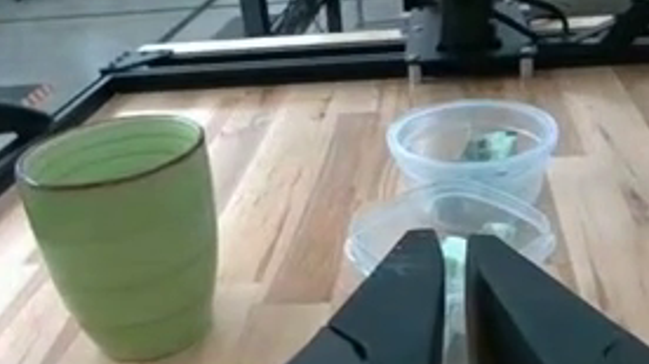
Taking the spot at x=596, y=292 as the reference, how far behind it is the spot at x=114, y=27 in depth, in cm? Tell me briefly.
By about 371.3 centimetres.
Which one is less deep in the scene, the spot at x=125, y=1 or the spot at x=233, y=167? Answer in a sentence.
The spot at x=233, y=167 sits closer.
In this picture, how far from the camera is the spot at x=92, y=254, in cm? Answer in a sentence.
Its depth is about 34.5 centimetres.
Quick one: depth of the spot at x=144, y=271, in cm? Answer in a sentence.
That's 35.7 centimetres.
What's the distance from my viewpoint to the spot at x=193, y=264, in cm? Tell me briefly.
Roughly 37.9 centimetres.
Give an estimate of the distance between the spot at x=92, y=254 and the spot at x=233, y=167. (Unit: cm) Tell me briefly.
About 27.6 centimetres.
